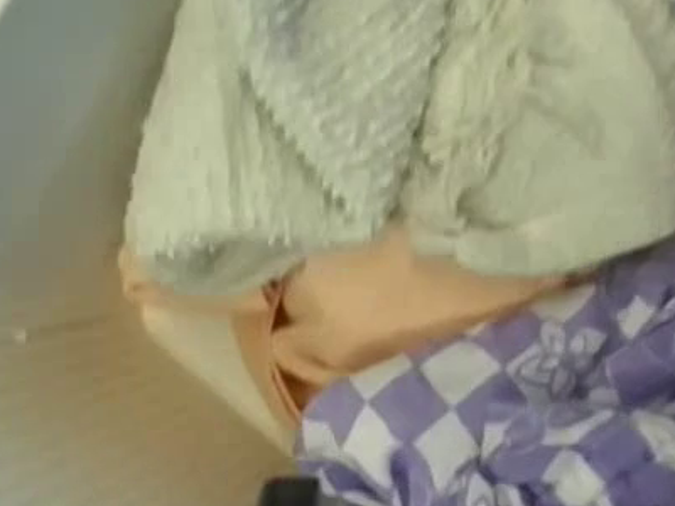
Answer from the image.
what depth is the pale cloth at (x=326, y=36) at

It's 26.6 cm away.

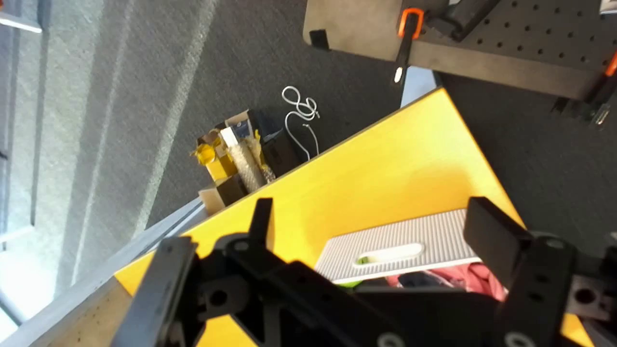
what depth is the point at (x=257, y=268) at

It's 10.2 cm away.

